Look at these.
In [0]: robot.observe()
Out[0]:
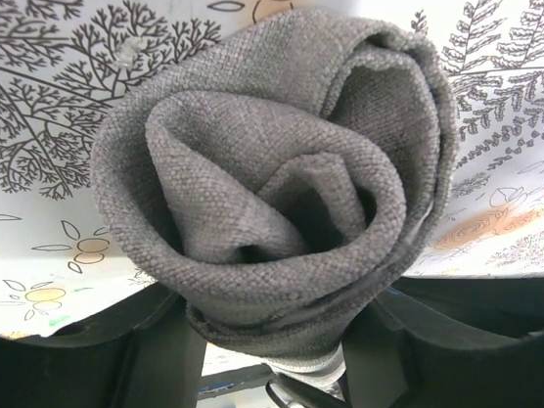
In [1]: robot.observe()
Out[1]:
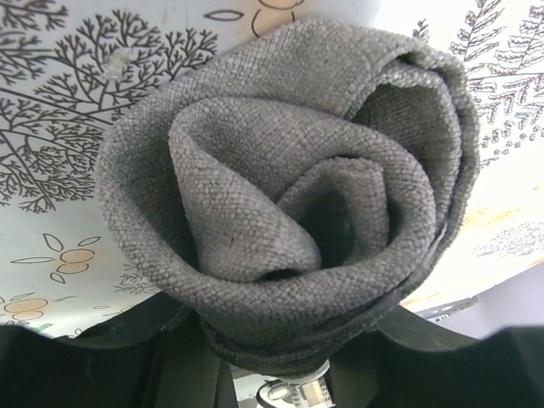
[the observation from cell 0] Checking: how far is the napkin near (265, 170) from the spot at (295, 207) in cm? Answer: 1.0 cm
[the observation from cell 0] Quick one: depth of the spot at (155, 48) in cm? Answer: 7.4 cm
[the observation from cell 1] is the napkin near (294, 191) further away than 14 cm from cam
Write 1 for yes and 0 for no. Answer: 0
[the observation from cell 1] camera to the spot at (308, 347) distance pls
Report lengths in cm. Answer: 7.3 cm
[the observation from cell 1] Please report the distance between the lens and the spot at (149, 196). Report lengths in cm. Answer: 7.6 cm
